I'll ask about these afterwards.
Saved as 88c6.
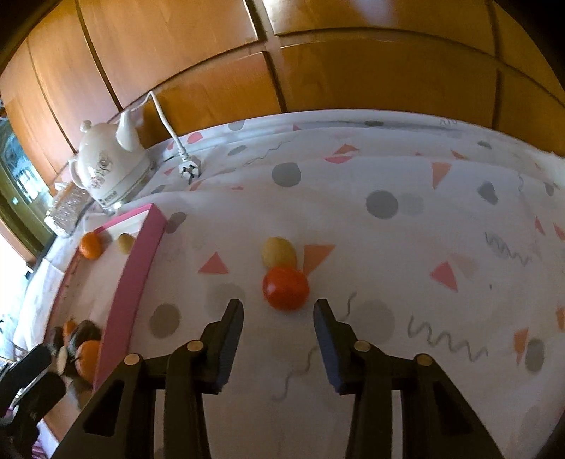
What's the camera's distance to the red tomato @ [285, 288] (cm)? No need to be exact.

As far as I can tell, the red tomato @ [285, 288] is 13 centimeters from the camera.

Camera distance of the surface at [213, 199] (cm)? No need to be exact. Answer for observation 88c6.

The camera sees the surface at [213, 199] at a depth of 23 centimeters.

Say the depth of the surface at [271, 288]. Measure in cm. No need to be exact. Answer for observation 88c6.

The surface at [271, 288] sits 13 centimeters from the camera.

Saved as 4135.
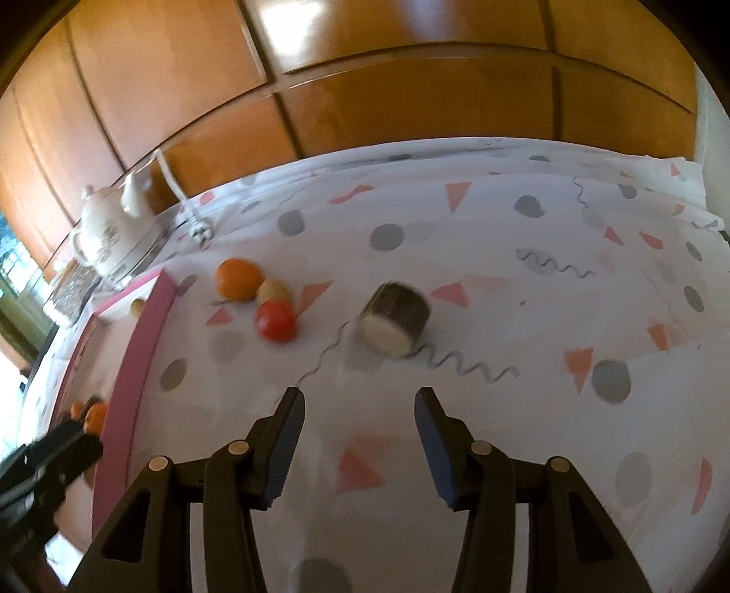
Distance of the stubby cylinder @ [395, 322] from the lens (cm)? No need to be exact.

Looking through the camera, the stubby cylinder @ [395, 322] is about 14 centimeters away.

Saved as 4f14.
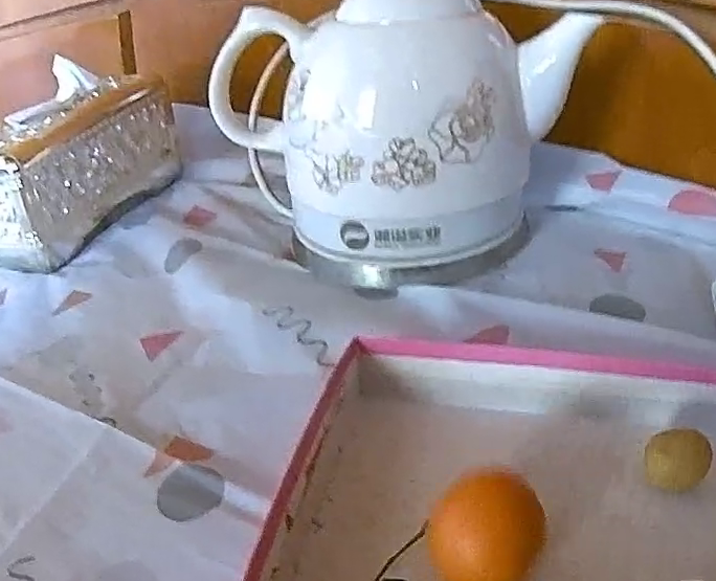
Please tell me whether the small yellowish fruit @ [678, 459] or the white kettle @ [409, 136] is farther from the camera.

Of the small yellowish fruit @ [678, 459] and the white kettle @ [409, 136], the one sitting further away is the white kettle.

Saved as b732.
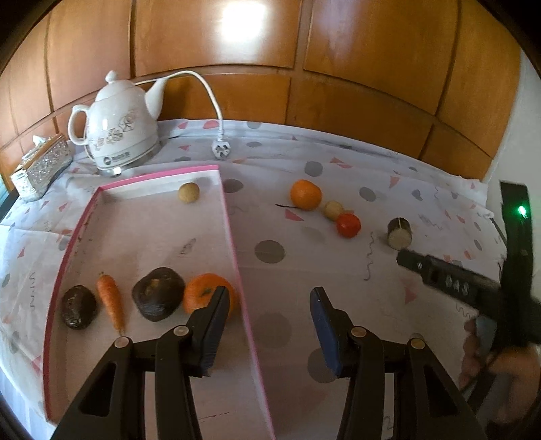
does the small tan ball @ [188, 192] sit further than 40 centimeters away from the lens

No

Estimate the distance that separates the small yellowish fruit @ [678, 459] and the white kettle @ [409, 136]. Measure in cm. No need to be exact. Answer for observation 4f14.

The small yellowish fruit @ [678, 459] and the white kettle @ [409, 136] are 20 centimeters apart.

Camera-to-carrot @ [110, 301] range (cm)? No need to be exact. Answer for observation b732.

The estimated depth of the carrot @ [110, 301] from the camera is 13 centimeters.

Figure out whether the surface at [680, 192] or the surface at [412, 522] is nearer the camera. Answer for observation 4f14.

Measured from the camera, the closer of the surface at [412, 522] and the surface at [680, 192] is the surface at [412, 522].

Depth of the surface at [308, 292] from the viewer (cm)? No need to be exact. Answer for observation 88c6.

In camera coordinates, the surface at [308, 292] has a depth of 13 centimeters.

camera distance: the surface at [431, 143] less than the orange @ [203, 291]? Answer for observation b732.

No

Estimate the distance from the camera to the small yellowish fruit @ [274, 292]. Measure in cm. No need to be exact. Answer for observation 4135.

Measured from the camera, the small yellowish fruit @ [274, 292] is 19 centimeters away.

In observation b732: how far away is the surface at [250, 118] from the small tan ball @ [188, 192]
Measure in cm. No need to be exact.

The 3D distance between the small tan ball @ [188, 192] and the surface at [250, 118] comes to 28 centimeters.

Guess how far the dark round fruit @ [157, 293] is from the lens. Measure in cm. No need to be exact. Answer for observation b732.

The dark round fruit @ [157, 293] appears at a camera distance of 13 centimeters.

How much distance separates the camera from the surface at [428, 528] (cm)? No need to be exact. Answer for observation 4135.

In camera coordinates, the surface at [428, 528] has a depth of 10 centimeters.

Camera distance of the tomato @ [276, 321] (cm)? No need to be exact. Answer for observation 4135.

The camera sees the tomato @ [276, 321] at a depth of 17 centimeters.

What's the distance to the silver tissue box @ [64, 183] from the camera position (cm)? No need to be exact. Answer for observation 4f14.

Along the camera's viewing axis, the silver tissue box @ [64, 183] is 44 centimeters out.

